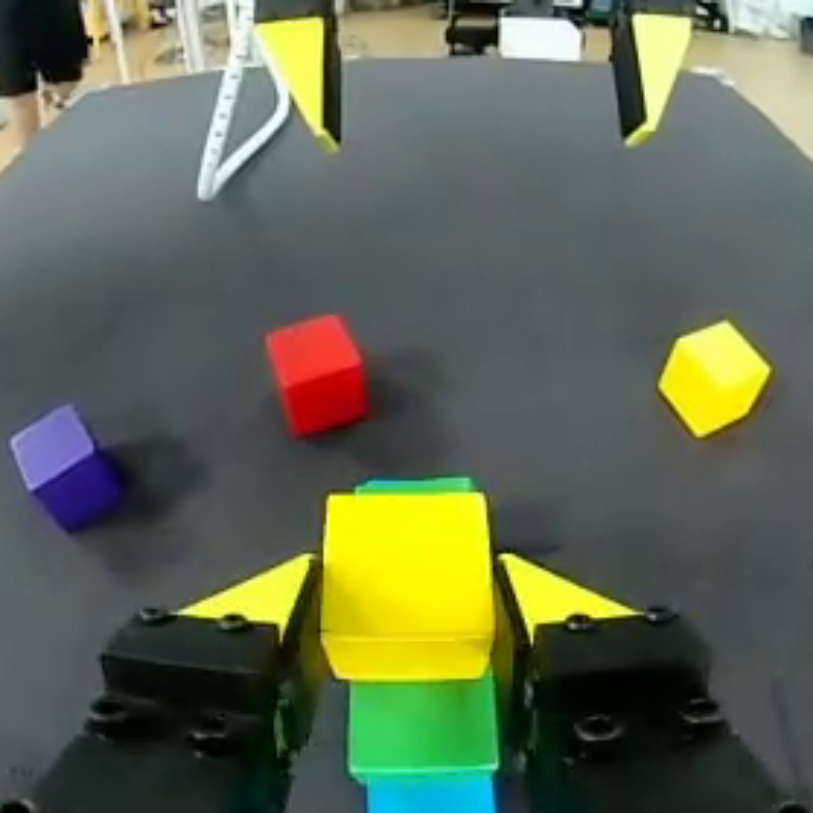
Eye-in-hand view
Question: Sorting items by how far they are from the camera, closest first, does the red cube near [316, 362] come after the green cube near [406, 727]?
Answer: yes

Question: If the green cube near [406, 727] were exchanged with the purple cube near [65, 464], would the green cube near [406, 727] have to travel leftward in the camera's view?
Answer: yes

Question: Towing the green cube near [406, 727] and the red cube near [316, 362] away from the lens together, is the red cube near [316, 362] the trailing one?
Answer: no

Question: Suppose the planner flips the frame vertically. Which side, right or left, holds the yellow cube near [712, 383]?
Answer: right

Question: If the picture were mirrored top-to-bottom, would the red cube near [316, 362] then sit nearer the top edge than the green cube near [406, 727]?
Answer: no

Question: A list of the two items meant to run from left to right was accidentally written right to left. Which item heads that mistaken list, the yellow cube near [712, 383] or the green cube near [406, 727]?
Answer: the yellow cube

